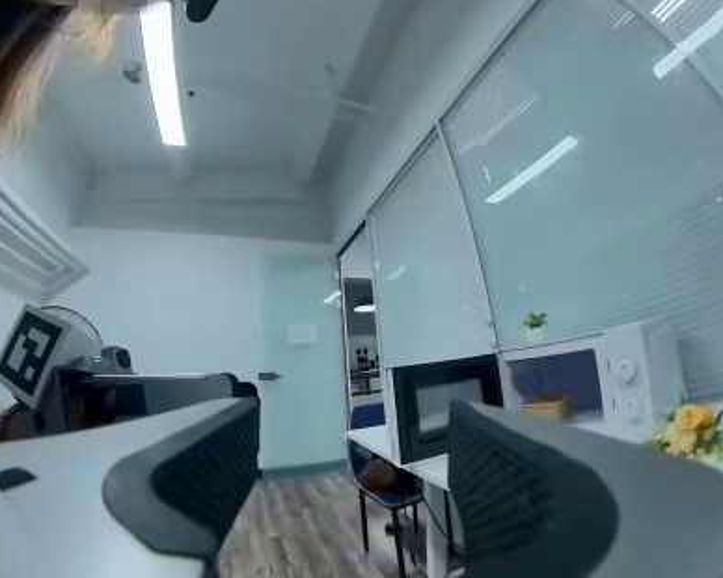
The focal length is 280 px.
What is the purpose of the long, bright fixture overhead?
It is normally used to illuminate the room.
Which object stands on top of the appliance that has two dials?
A small potted green plant stands on top of it.
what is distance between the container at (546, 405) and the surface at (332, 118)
2.67m
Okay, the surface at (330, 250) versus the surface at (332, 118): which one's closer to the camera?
the surface at (332, 118)
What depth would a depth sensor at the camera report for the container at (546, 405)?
0.62m
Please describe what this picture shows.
The picture shows an indoor room viewed between two dark gripper fingers, with frosted glass panels, a white microwave, a chair, a closed door and a bright ceiling light.
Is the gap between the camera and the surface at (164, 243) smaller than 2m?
nope
